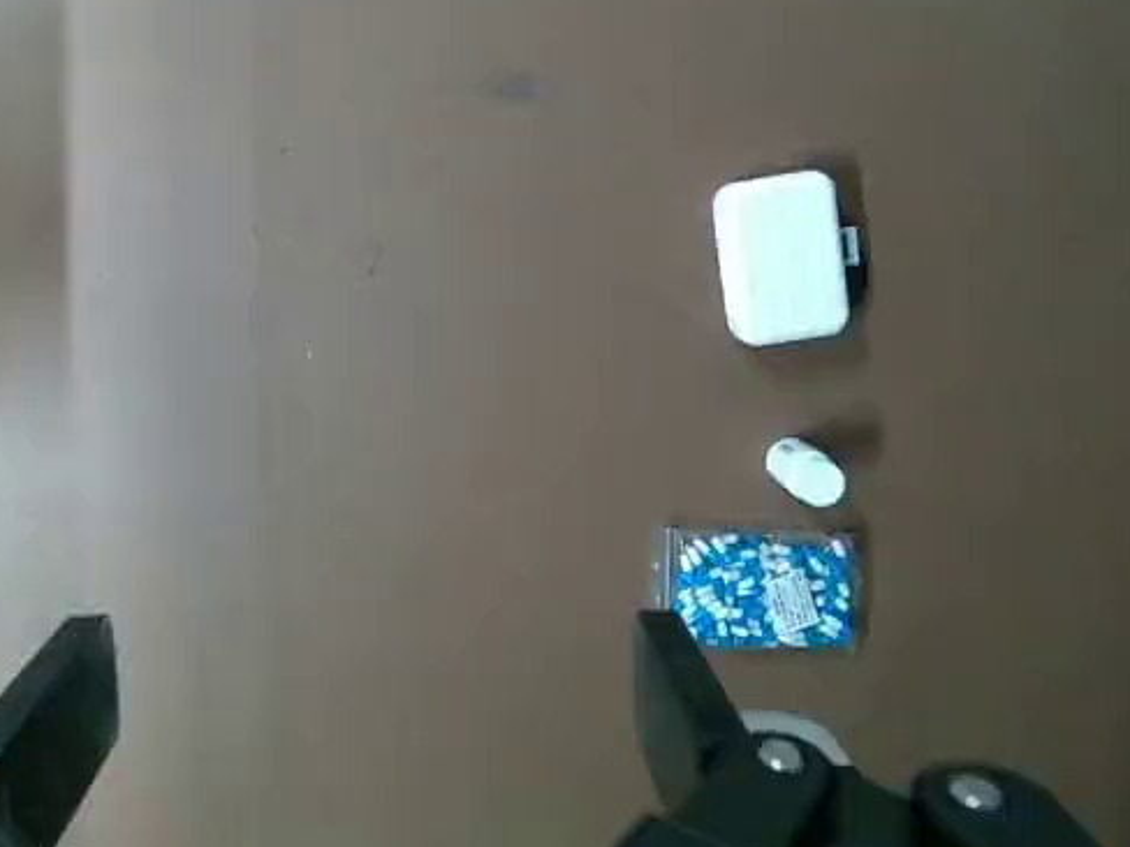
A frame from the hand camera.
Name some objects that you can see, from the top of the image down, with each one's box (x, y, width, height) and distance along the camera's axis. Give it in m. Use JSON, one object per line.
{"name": "white plastic box", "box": [713, 171, 137, 176], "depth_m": 0.579}
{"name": "small white oval object", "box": [764, 437, 81, 70], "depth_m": 0.595}
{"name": "blue and white packet", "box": [651, 528, 210, 122], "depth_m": 0.627}

